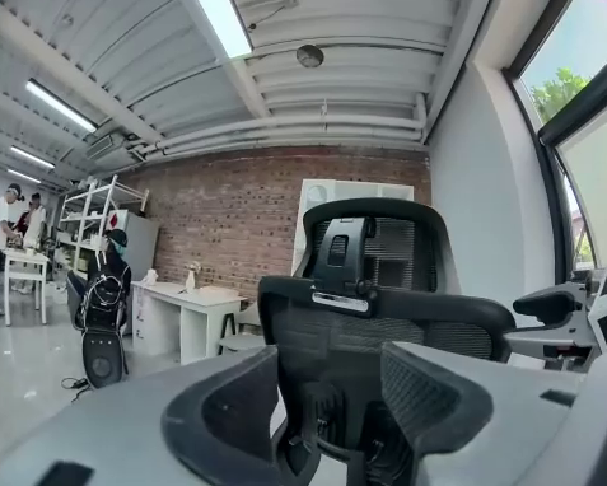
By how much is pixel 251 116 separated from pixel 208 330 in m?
2.413

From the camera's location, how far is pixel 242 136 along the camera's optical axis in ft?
6.831

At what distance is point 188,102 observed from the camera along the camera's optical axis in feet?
6.453

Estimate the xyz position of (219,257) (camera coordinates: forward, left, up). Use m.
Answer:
(2.160, 0.964, -0.161)

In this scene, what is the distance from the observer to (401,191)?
1.554m

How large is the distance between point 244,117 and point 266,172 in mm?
841

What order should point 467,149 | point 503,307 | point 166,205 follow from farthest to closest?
point 166,205, point 467,149, point 503,307

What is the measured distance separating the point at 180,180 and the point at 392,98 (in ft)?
9.519

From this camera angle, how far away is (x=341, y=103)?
186.2 centimetres

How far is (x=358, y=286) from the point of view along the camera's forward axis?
0.837 ft

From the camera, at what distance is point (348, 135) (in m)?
1.862

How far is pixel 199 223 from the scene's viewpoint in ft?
7.604

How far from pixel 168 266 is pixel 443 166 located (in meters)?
3.367

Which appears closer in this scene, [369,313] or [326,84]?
[369,313]

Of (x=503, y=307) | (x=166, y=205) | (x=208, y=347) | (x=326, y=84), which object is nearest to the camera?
(x=503, y=307)

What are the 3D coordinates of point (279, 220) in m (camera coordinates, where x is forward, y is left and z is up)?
(2.066, 0.259, 0.238)

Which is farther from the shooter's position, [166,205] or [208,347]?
[166,205]

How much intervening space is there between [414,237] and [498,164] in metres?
1.103

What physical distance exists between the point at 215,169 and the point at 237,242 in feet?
3.542

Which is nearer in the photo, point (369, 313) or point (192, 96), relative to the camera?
point (369, 313)

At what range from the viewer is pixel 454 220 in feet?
4.138

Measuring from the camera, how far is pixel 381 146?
1.955m

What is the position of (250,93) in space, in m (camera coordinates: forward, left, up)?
(1.698, 0.581, 1.516)
